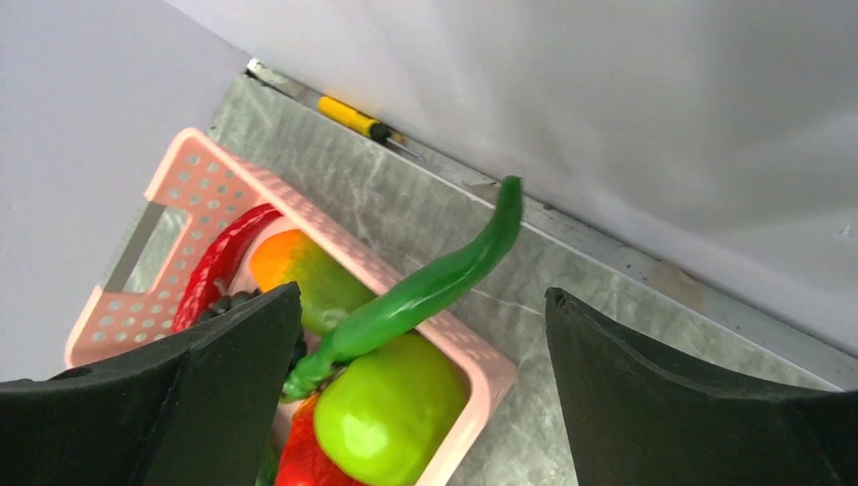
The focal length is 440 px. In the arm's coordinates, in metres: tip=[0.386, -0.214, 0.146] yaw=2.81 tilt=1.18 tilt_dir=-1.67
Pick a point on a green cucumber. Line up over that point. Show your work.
Green cucumber: pixel (445, 268)
Spot straight below the gripper: (457, 304)
Offset right in the image ≈ -0.003 m
Offset up in the image ≈ 0.014 m
Image right, in the arm's axes = (cos(yaw), sin(yaw)) = (cos(2.81), sin(2.81)) = (-0.946, 0.326)
Image up, in the arm's axes = (-sin(yaw), cos(yaw)) = (-0.326, -0.946)
Move = offset right × image right + offset up × image up = -0.003 × (-0.946, 0.326) + 0.014 × (-0.326, -0.946) = (-0.002, -0.014) m
New position = tip + move = (0.386, -0.214) + (-0.002, -0.014) = (0.384, -0.228) m
Distance to move = √((-0.002)² + (-0.014)²) = 0.014 m
Lined up already (within 0.02 m)? 0.014 < 0.02, so yes
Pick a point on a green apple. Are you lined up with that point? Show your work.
Green apple: pixel (390, 404)
Spot straight below the gripper: (457, 304)
Offset right in the image ≈ -0.051 m
Offset up in the image ≈ -0.043 m
Image right, in the arm's axes = (cos(yaw), sin(yaw)) = (cos(2.81), sin(2.81)) = (-0.946, 0.326)
Image up, in the arm's axes = (-sin(yaw), cos(yaw)) = (-0.326, -0.946)
Move = offset right × image right + offset up × image up = -0.051 × (-0.946, 0.326) + (-0.043) × (-0.326, -0.946) = (0.062, 0.024) m
New position = tip + move = (0.386, -0.214) + (0.062, 0.024) = (0.448, -0.190) m
Distance to move = √(0.062² + 0.024²) = 0.066 m
Lined up (within 0.02 m)? 0.066 ≥ 0.02, so no
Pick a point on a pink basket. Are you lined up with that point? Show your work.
Pink basket: pixel (172, 182)
Spot straight below the gripper: (457, 304)
Offset right in the image ≈ -0.240 m
Offset up in the image ≈ 0.102 m
Image right, in the arm's axes = (cos(yaw), sin(yaw)) = (cos(2.81), sin(2.81)) = (-0.946, 0.326)
Image up, in the arm's axes = (-sin(yaw), cos(yaw)) = (-0.326, -0.946)
Move = offset right × image right + offset up × image up = -0.240 × (-0.946, 0.326) + 0.102 × (-0.326, -0.946) = (0.194, -0.175) m
New position = tip + move = (0.386, -0.214) + (0.194, -0.175) = (0.580, -0.389) m
Distance to move = √(0.194² + (-0.175)²) = 0.261 m
Lined up (within 0.02 m)? 0.261 ≥ 0.02, so no
